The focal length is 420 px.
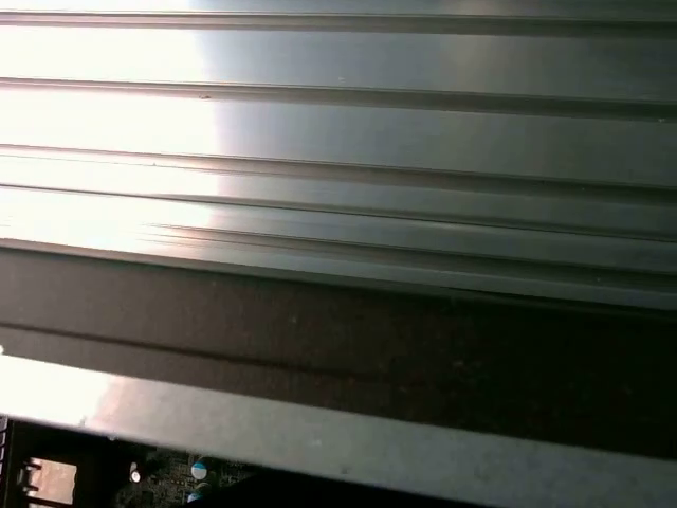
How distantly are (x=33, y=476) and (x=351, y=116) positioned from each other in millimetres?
216

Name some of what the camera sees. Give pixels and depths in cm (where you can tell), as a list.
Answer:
- ribbed metal counter (339,126): 21.1 cm
- case wall (339,349)

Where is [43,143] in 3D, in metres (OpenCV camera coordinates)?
(-0.170, -0.069, 0.240)

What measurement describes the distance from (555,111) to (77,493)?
0.893ft

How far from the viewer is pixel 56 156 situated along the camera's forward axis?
0.24 m

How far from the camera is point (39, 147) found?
241 millimetres

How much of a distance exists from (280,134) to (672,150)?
18.2 cm

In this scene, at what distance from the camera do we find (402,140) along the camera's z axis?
0.675ft

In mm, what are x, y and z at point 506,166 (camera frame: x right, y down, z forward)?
(80, -45, 198)

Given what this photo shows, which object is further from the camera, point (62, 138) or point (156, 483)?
point (62, 138)

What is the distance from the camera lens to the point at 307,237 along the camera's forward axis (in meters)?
0.21

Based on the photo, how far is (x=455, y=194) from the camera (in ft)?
0.66

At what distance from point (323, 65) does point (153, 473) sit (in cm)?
21.7

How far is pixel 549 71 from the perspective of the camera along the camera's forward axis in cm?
19.4

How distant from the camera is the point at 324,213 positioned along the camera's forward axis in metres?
0.21

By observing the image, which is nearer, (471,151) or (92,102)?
(471,151)

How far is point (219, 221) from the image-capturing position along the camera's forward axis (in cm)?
22.2
